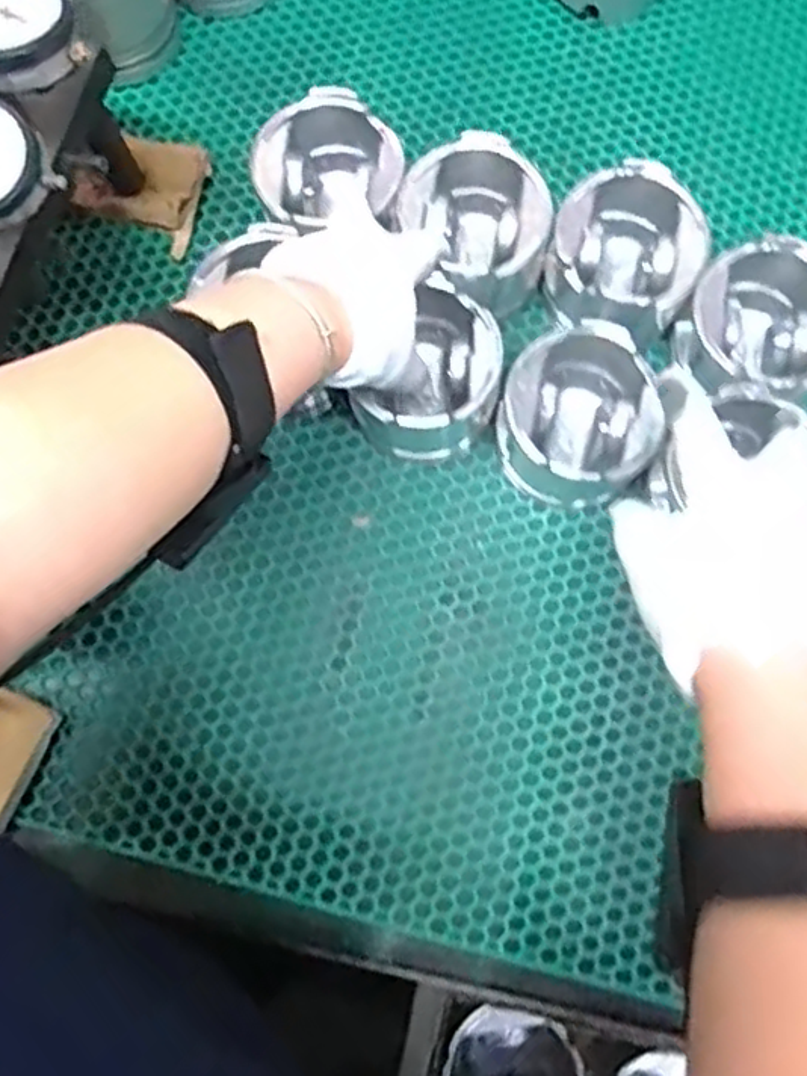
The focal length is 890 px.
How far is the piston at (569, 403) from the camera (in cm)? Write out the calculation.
Endpoints: (581, 322), (581, 508)
Real span ≈ 11.2 cm
Apparent span = 508 - 322 = 186 px
Distance = focal length * real span / apparent span = 890 * 11.2 / 186 = 53.6 cm
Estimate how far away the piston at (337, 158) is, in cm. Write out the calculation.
Endpoints: (249, 160), (406, 161)
Real span ≈ 10.3 cm
Apparent span = sqrt((406 - 249)^2 + (161 - 160)^2) = 157 px
Distance = focal length * real span / apparent span = 890 * 10.3 / 157 = 58.4 cm
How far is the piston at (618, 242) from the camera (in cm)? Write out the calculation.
Endpoints: (657, 161), (603, 320)
Real span ≈ 10.7 cm
Apparent span = sqrt((657 - 603)^2 + (320 - 161)^2) = 168 px
Distance = focal length * real span / apparent span = 890 * 10.7 / 168 = 56.7 cm
